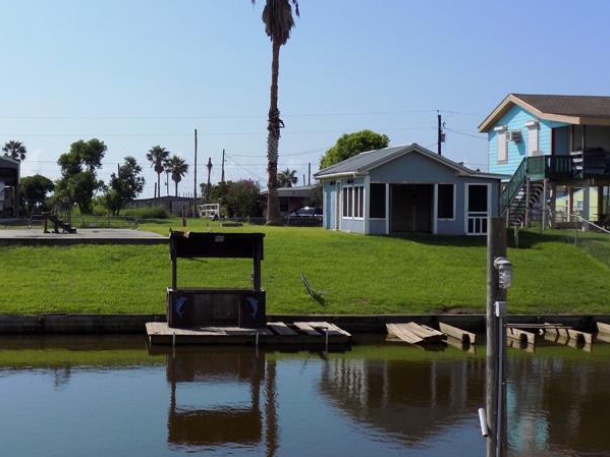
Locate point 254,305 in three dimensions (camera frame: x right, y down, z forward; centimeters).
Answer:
(-134, 202, 2384)

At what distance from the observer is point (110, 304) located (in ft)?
85.2

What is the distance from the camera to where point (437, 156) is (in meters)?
39.1

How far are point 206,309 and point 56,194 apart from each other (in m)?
47.3

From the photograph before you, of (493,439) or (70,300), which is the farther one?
(70,300)

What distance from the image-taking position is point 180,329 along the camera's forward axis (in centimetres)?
2325

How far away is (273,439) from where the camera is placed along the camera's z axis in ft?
46.6

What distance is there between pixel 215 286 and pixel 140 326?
4.45 meters

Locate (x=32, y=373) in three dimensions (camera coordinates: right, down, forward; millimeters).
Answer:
(-5835, 3101, 19166)

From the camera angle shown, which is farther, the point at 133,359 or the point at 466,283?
the point at 466,283

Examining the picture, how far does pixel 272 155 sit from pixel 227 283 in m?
22.0

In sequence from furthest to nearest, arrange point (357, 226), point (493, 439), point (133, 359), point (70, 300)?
point (357, 226), point (70, 300), point (133, 359), point (493, 439)

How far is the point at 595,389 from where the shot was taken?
18827 mm

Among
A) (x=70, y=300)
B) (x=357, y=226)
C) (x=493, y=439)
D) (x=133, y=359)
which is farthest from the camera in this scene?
(x=357, y=226)

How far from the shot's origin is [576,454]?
13809mm

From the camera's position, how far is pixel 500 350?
8741 millimetres

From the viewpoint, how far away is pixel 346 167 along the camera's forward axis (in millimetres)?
42504

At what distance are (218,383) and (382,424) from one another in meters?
4.42

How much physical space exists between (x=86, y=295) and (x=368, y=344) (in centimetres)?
855

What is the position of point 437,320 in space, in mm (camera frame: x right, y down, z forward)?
(3730, 2598, 26374)

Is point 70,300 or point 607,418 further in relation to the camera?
point 70,300

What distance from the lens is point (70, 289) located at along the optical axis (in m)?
27.2

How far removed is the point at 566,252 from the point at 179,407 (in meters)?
22.3
